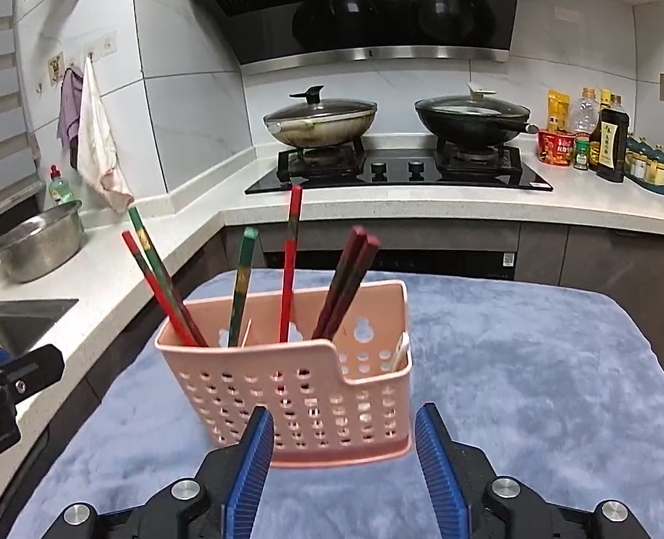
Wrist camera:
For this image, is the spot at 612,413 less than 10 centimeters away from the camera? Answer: No
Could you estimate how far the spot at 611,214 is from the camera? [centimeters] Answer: About 68.0 centimeters
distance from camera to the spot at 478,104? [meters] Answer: About 0.895 meters
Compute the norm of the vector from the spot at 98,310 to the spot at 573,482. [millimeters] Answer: About 648 millimeters
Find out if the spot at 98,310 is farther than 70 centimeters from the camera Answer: No
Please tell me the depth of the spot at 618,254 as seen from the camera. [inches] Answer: About 28.5 inches
